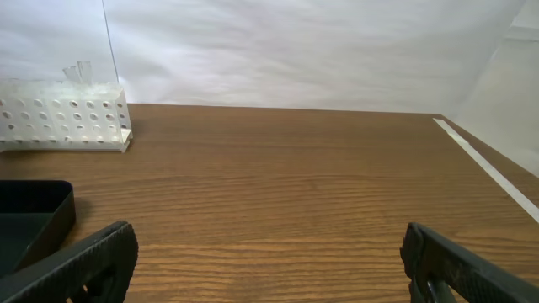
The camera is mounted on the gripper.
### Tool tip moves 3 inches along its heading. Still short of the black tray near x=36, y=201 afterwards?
Yes.

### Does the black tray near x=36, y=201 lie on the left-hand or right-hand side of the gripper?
Left, that's it.

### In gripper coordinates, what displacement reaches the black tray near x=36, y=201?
It's 10.3 inches left, 4.6 inches down and 6.5 inches forward.

